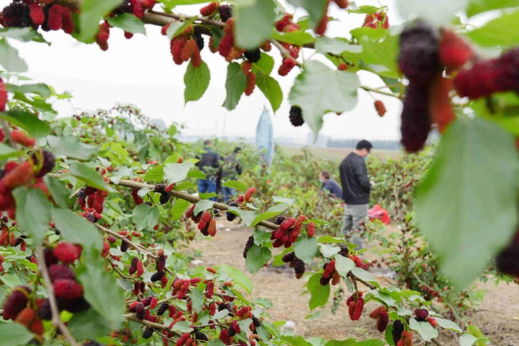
> Teleop here, how wide is the mulberry cluster located at column 186, row 48 so I can set the jaws? Give it in cm.
4.1
> From the camera's point of view, which is nearer: the mulberry cluster located at column 186, row 48 or the serrated leaf located at column 99, row 290?
serrated leaf
> I'm wondering how far the mulberry cluster located at column 186, row 48 is from the serrated leaf located at column 99, row 290. Give it in cm.
27.7
